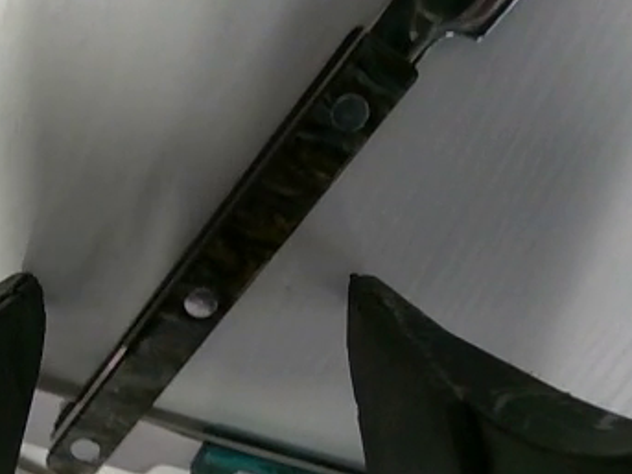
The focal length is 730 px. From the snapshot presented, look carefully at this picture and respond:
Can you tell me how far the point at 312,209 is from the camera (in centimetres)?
14.0

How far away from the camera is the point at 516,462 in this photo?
6.6cm

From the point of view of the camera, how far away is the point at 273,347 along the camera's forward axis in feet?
0.52

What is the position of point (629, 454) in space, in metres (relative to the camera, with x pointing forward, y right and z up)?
(0.050, 0.020, -0.014)

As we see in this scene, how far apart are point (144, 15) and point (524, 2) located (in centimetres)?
6.3

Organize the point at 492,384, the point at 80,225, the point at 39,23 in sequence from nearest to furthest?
the point at 492,384, the point at 39,23, the point at 80,225

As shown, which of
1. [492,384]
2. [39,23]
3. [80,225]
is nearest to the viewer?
[492,384]

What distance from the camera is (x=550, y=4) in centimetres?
12.4

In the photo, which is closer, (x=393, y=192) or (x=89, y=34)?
(x=89, y=34)

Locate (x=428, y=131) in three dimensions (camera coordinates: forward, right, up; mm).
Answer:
(134, 20, 19)

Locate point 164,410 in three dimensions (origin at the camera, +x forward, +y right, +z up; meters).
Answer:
(0.164, -0.035, -0.040)

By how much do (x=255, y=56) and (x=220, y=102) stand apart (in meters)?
0.01

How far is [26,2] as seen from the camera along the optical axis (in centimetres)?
11.3

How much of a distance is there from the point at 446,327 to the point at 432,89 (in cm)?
5.4

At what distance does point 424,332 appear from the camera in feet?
0.36

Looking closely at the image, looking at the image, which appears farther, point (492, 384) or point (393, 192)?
point (393, 192)

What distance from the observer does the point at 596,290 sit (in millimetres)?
158

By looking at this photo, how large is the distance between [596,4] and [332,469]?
0.381 ft

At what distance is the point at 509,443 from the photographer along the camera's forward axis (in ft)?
0.23

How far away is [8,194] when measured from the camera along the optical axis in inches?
5.17

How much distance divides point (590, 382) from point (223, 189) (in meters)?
0.10

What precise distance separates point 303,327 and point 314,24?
6.4 centimetres
